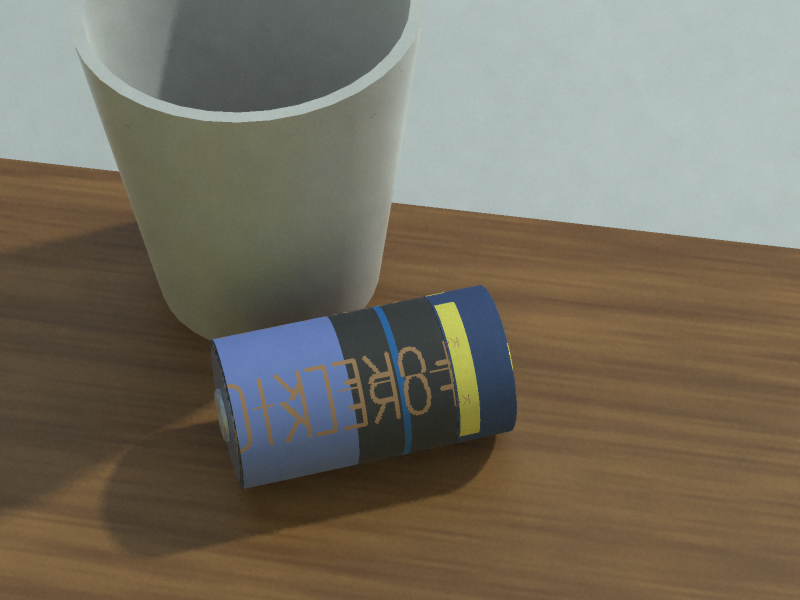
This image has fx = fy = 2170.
the surface at (x=399, y=175) or the battery @ (x=363, y=385) nearer to camera

The battery @ (x=363, y=385).

I'd like the distance from the camera to the surface at (x=311, y=42).

It's about 50.5 centimeters away.

Camera-to-surface at (x=124, y=113) range?

It's roughly 44.7 centimeters from the lens.

